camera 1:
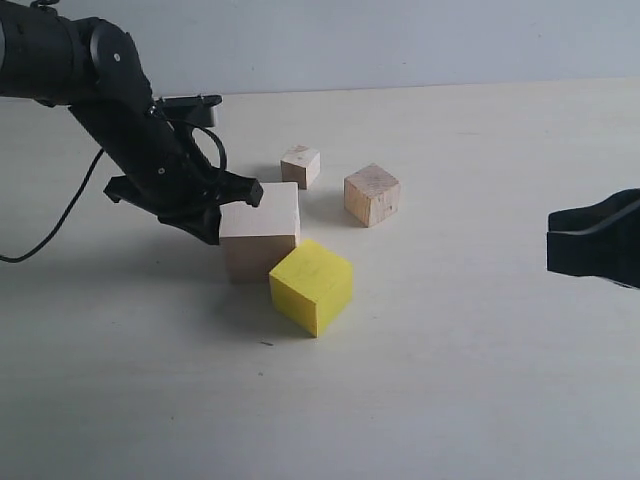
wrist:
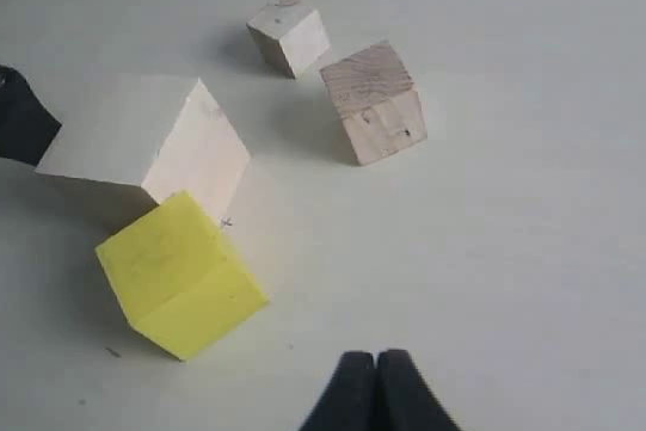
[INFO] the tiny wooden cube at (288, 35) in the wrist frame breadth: 2.2 inches.
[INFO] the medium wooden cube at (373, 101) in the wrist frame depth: 13.9 inches.
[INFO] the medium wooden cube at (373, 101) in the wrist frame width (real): 1.9 inches.
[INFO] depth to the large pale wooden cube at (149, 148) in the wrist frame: 13.0 inches.
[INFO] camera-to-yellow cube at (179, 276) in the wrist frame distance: 12.0 inches.
